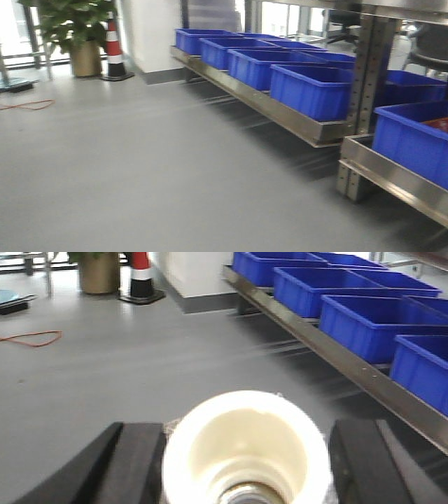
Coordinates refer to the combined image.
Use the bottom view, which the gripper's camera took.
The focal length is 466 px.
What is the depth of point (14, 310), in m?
2.78
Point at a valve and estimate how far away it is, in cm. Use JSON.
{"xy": [233, 417], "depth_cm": 11.7}
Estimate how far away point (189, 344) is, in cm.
262.4
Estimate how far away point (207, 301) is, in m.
3.02
